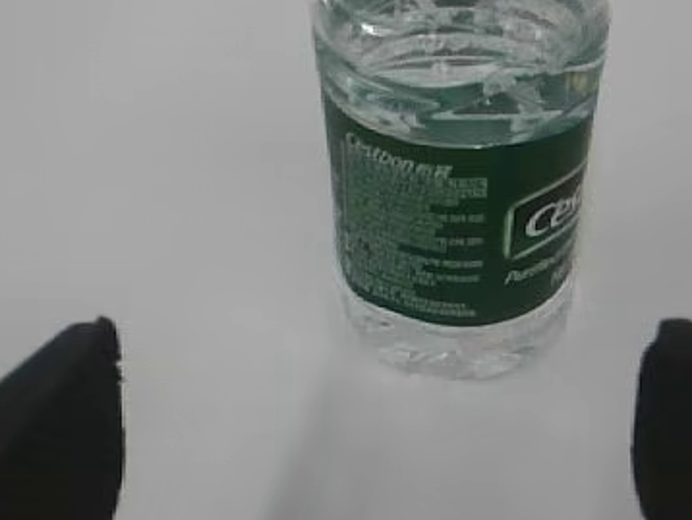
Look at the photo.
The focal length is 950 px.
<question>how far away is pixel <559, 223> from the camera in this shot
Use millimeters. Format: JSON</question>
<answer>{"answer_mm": 204}</answer>
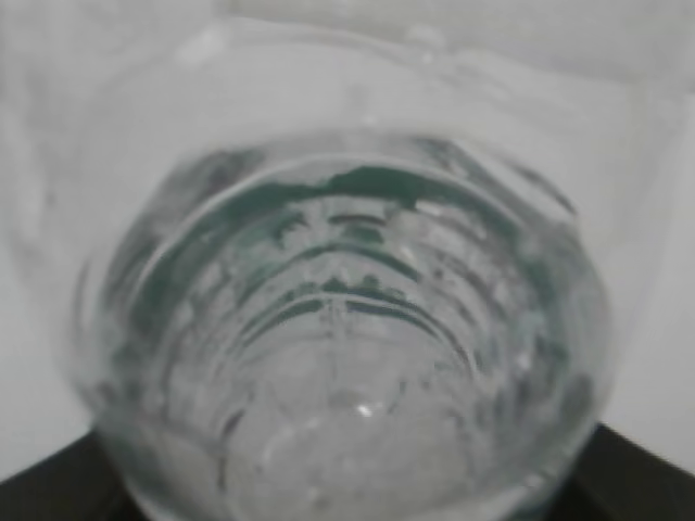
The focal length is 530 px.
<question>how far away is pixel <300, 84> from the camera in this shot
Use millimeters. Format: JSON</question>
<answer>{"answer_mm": 314}</answer>
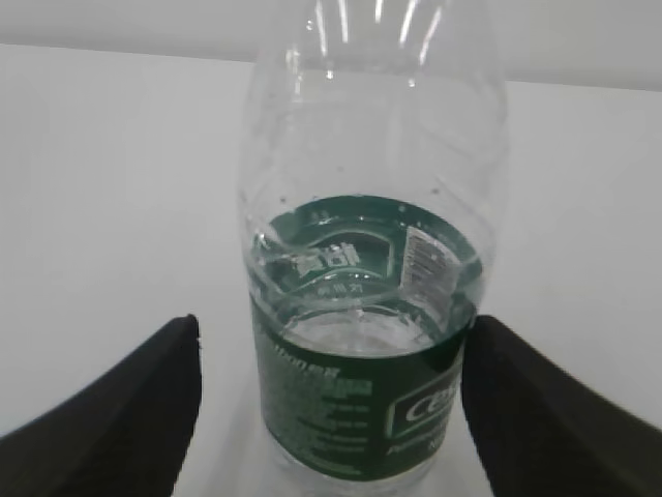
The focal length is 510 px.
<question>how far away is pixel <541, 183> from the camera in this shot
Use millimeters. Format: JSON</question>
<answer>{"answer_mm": 296}</answer>
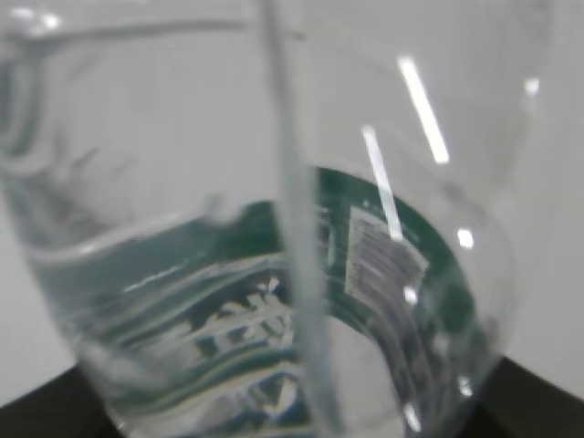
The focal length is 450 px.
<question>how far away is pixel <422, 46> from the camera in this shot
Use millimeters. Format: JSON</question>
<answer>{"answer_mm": 351}</answer>
